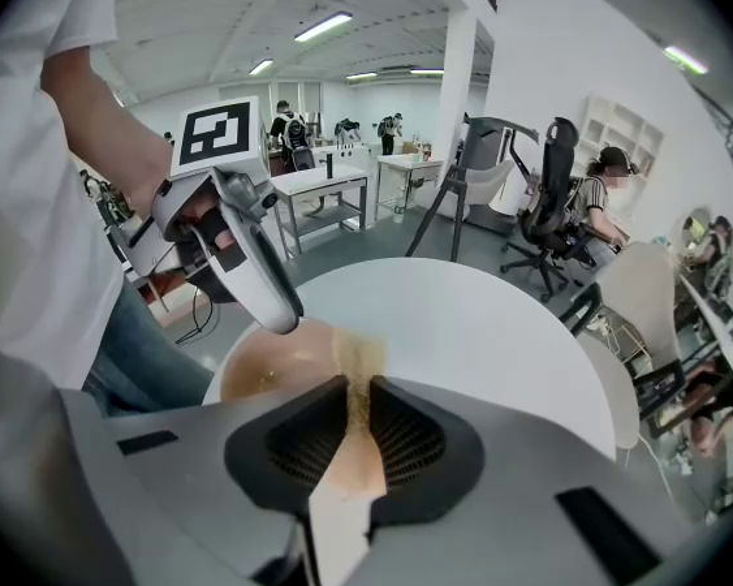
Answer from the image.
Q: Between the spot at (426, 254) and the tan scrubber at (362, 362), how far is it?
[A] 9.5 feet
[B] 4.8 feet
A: [B]
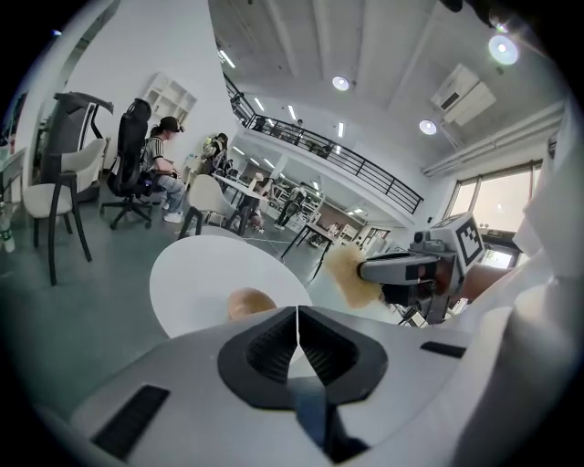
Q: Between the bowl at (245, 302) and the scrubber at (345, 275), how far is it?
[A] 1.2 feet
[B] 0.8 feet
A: [B]
